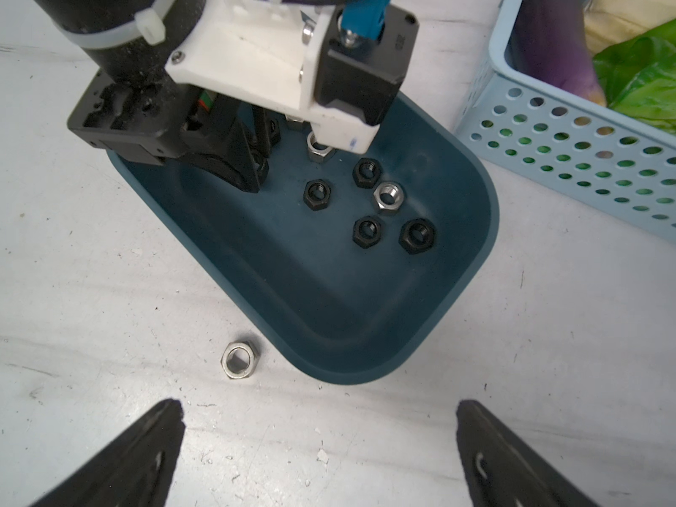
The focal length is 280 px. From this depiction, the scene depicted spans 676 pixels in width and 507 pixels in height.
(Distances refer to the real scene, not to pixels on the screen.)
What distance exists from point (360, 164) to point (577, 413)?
239 millimetres

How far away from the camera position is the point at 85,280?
0.212 m

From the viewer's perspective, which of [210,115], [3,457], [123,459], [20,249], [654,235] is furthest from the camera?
[654,235]

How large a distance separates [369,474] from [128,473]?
176 mm

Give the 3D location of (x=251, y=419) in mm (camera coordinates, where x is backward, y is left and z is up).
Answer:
(-200, 63, -111)

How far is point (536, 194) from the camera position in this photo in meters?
0.261

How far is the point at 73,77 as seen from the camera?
9.92 inches

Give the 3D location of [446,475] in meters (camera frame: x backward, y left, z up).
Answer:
(-0.203, -0.075, -0.145)

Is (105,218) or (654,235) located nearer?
(105,218)

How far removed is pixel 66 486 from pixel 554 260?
307 millimetres

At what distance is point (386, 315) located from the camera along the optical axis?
0.734ft

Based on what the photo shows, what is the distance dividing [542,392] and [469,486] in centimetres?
17.7

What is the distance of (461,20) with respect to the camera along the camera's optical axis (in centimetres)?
30.3

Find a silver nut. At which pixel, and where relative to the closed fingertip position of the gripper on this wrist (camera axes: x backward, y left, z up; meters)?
(241, 359), offset (-0.113, 0.067, -0.023)

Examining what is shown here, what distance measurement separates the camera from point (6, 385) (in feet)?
0.624

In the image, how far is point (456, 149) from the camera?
0.189 metres

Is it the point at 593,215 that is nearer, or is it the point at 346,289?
the point at 346,289

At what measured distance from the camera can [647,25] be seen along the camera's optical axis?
0.234 meters

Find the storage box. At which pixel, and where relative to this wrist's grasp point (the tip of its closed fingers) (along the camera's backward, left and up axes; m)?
(381, 313), offset (-0.129, -0.039, 0.007)
